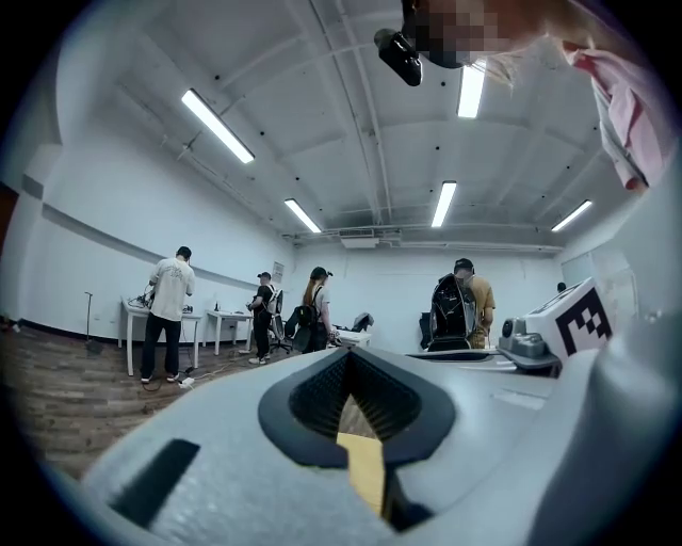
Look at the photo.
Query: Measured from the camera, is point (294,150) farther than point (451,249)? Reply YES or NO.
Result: NO.
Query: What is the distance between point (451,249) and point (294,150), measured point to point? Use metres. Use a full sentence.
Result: Between point (451,249) and point (294,150), the distance is 3.98 metres.
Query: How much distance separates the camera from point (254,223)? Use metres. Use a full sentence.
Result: Point (254,223) appears at a camera distance of 3.37 metres.
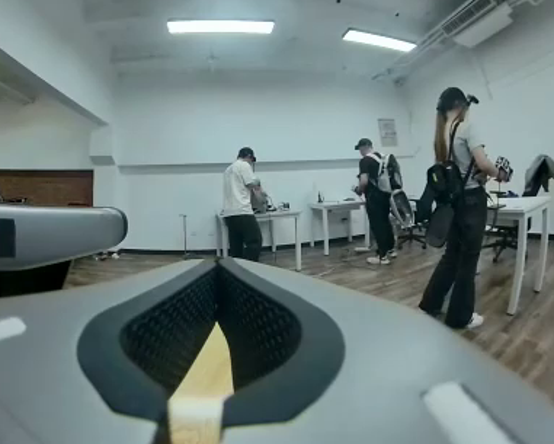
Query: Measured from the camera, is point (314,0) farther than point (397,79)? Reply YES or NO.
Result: NO.
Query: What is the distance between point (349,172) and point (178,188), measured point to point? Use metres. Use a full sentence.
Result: Between point (349,172) and point (178,188), the distance is 2.85 metres.
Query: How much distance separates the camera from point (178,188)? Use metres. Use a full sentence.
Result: Point (178,188) appears at a camera distance of 3.10 metres.
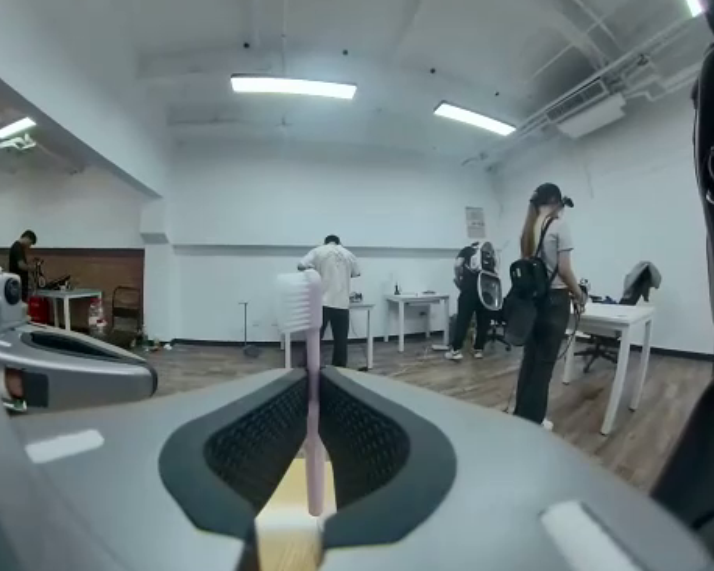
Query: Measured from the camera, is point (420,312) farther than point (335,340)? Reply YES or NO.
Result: YES.
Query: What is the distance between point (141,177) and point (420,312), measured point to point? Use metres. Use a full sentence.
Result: Between point (141,177) and point (420,312), the distance is 4.13 metres.
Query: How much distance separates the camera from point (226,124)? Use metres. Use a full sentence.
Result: Point (226,124) appears at a camera distance of 2.36 metres.
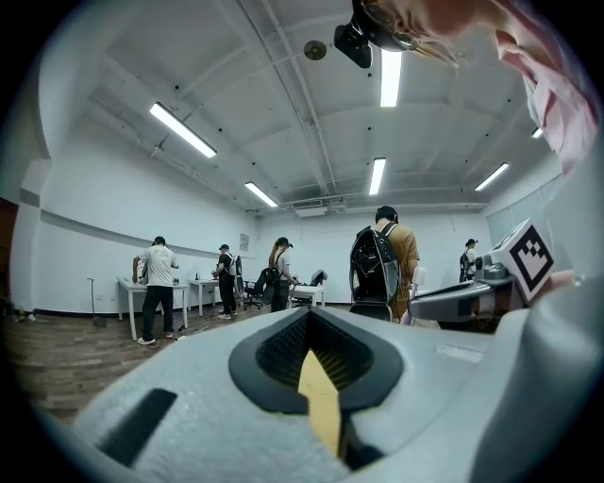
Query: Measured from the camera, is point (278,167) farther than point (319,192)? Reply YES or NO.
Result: NO.
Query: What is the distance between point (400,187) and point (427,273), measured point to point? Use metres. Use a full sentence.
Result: Between point (400,187) and point (427,273), the distance is 2.67 metres.
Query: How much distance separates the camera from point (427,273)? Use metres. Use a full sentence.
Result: Point (427,273) appears at a camera distance of 3.30 metres.
